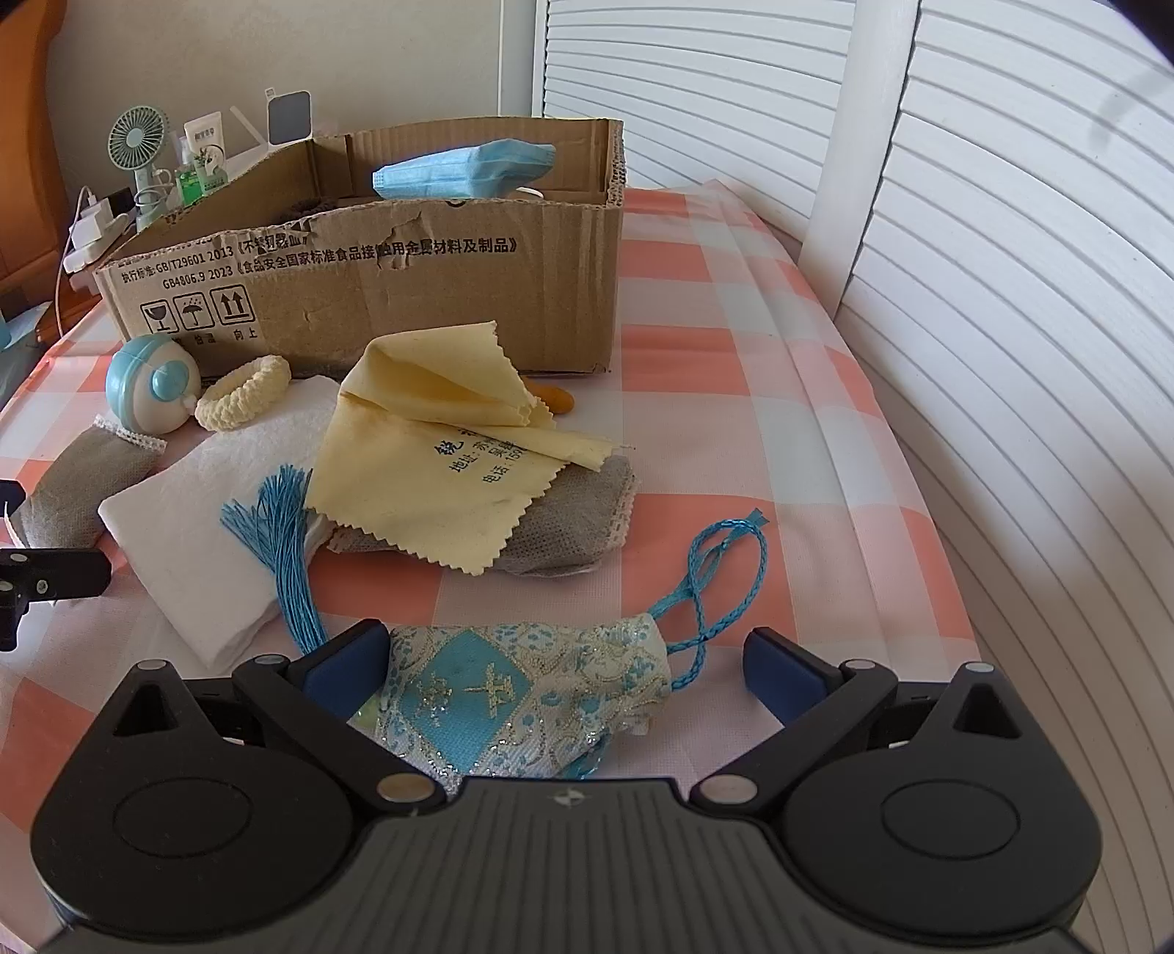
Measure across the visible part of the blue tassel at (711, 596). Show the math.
Physical size ≈ 2.1 cm
Edge pixels: (683, 579), (741, 615)
Apparent size = √((741 - 683)² + (615 - 579)²) = 68 px
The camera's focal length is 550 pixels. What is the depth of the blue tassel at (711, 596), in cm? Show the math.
Depth = focal length · physical size / apparent size = 550 · 2.1 / 68 = 17.0 cm
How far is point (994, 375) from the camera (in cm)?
22.8
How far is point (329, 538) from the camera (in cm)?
16.0
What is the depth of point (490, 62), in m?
0.733
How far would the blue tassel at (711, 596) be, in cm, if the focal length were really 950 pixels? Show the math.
Depth = focal length · physical size / apparent size = 950 · 2.1 / 68 = 29.3 cm
